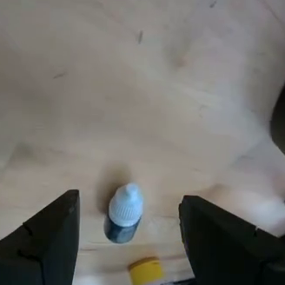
What forward advance puts the fingertips level with the dark white-capped bottle at (124, 216) (inches)?
Answer: Something like 1.1 inches.
Is the gripper lined up with the dark white-capped bottle at (124, 216) to within 1.8 inches? Write 1 for yes and 0 for no.
Answer: 1
